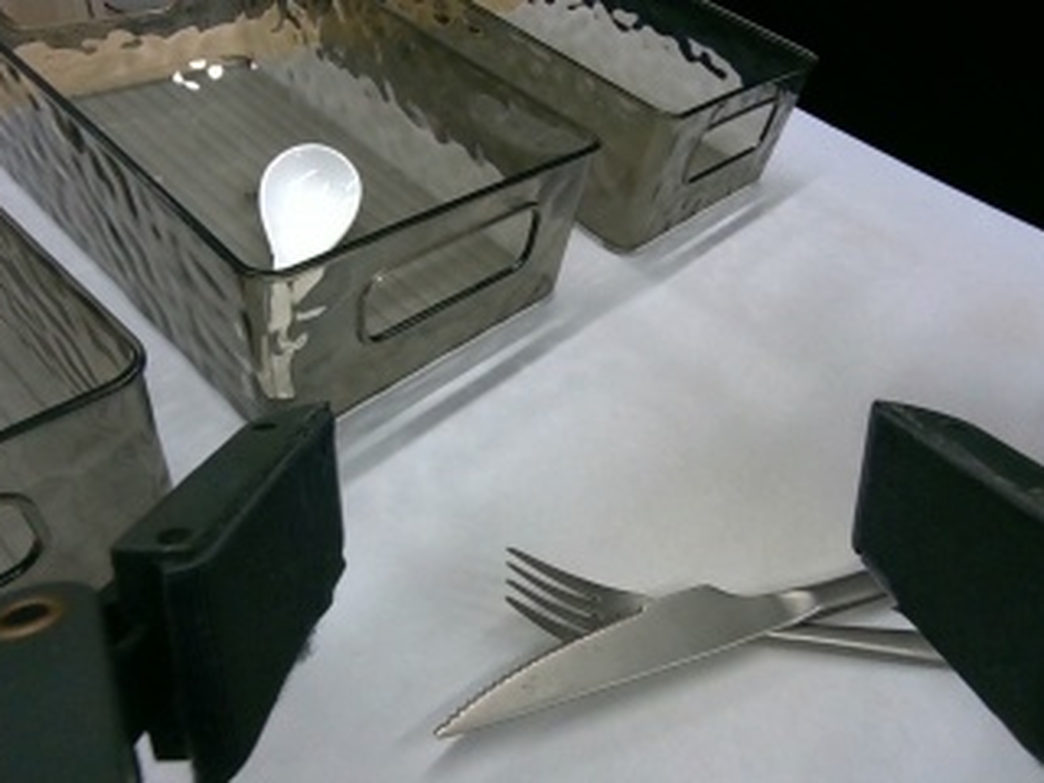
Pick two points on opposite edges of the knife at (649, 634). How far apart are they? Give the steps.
Actual span ≈ 1.8 cm
Edge pixels: (642, 611), (661, 670)
Span in the image = √((661 - 642)² + (670 - 611)²) = 62 px
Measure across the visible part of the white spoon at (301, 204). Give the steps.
Actual span ≈ 4.3 cm
Edge pixels: (261, 215), (359, 189)
Span in the image = √((359 - 261)² + (215 - 189)²) = 101 px
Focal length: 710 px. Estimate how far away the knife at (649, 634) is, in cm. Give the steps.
Distance = focal length × actual span / span in the image = 710 × 1.8 / 62 = 20.6 cm
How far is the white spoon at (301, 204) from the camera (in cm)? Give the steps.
Distance = focal length × actual span / span in the image = 710 × 4.3 / 101 = 30.2 cm
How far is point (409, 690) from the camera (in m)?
0.197
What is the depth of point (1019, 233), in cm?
47.1
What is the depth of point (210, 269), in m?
0.201
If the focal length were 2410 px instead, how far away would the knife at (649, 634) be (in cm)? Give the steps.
Distance = focal length × actual span / span in the image = 2410 × 1.8 / 62 = 70.0 cm
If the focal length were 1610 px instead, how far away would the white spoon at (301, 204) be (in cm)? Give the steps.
Distance = focal length × actual span / span in the image = 1610 × 4.3 / 101 = 68.5 cm
